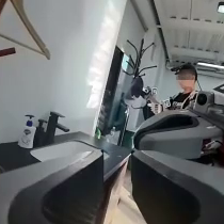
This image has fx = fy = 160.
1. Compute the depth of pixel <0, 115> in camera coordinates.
roughly 70.6 cm
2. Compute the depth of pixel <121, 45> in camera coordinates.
roughly 212.2 cm
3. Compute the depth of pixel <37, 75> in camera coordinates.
roughly 83.7 cm
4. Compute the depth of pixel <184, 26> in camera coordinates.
roughly 254.7 cm
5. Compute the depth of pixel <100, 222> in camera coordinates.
roughly 88.7 cm
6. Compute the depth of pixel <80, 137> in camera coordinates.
roughly 123.7 cm
